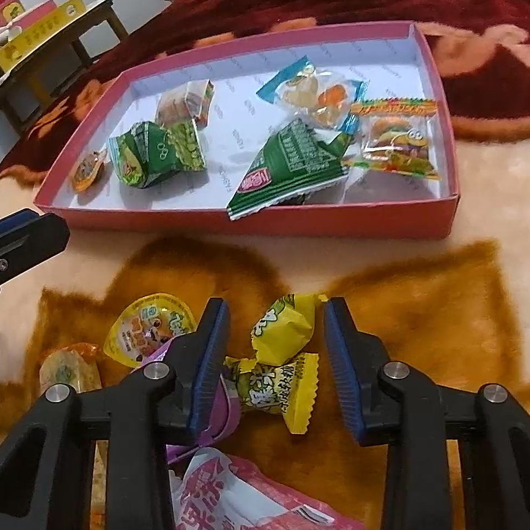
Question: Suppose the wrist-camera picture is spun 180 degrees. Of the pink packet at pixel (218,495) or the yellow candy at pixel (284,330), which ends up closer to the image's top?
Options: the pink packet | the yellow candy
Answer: the pink packet

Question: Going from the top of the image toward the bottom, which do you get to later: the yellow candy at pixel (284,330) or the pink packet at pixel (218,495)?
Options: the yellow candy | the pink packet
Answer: the pink packet

